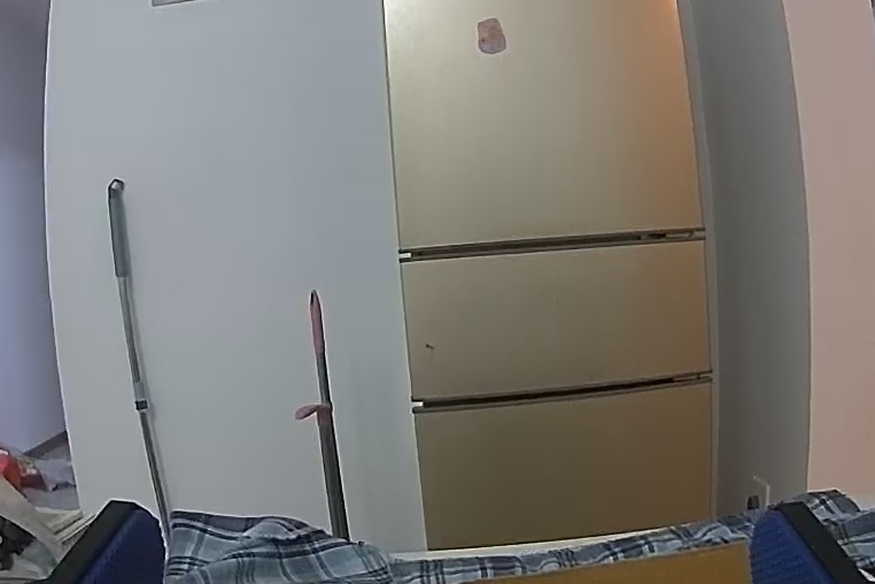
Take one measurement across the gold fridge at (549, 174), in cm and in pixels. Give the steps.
Physical size ≈ 51.6 cm
Edges: (395, 186), (696, 163)
Apparent size = √((696 − 395)² + (186 − 163)²) = 302 px
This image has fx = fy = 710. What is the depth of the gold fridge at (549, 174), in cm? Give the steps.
Depth = focal length × physical size ÷ apparent size = 710 × 51.6 ÷ 302 = 121.3 cm
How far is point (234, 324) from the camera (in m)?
1.64
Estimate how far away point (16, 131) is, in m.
3.17
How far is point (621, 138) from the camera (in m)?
1.15
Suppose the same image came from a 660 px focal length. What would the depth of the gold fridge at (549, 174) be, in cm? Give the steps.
Depth = focal length × physical size ÷ apparent size = 660 × 51.6 ÷ 302 = 112.8 cm
